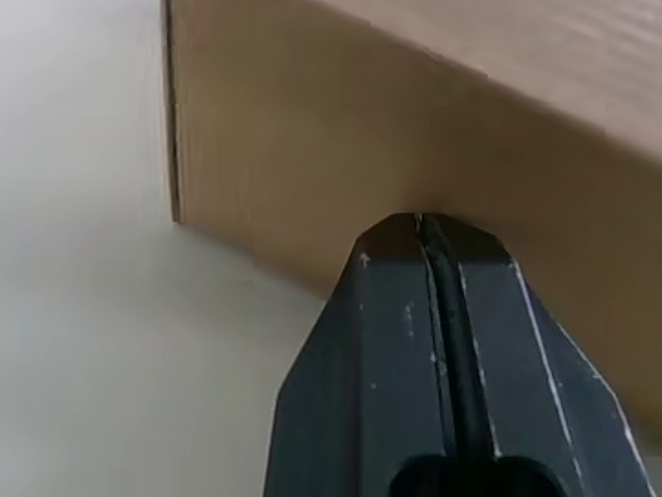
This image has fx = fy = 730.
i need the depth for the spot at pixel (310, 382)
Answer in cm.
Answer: I'd say 6.6 cm.
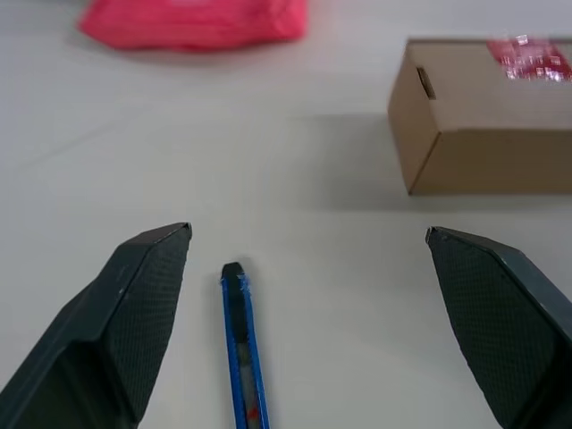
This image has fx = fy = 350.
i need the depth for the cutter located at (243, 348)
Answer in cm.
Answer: I'd say 17.7 cm.
